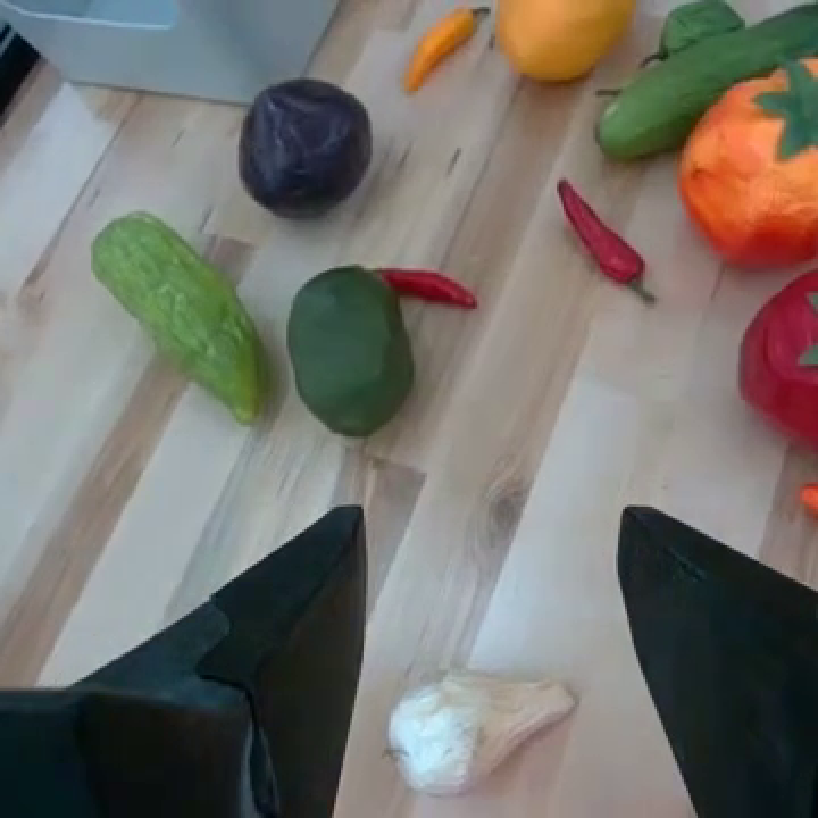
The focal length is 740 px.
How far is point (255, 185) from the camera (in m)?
0.346
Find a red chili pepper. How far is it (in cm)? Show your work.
Location: (616, 260)
Edges: (559, 199), (653, 296)
Size in the image = √((653 - 559)² + (296 - 199)²) = 135 px
Actual size ≈ 6.1 cm
Distance from the camera = focal length × actual size / size in the image = 740 × 6.1 / 135 = 33.4 cm
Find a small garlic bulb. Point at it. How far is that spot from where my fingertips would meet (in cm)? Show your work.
Where the fingertips would meet: at (493, 545), depth ≈ 11.0 cm
Small garlic bulb: at (460, 723), depth ≈ 24.1 cm
Ahead = object depth - fingertip depth = 24.1 - 11.0 = 13.1 cm
Right of the fingertips ≈ 0.1 cm
Down from the fingertips ≈ 8.2 cm
Total distance = √(ahead² + right² + down²) = √(13.1² + 0.1² + 8.2²) = 15.5 cm
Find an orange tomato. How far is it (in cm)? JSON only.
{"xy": [778, 205], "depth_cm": 26.6}
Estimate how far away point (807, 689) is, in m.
0.062
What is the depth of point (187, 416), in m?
0.351
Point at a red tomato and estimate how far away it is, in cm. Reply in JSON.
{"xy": [810, 396], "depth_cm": 23.9}
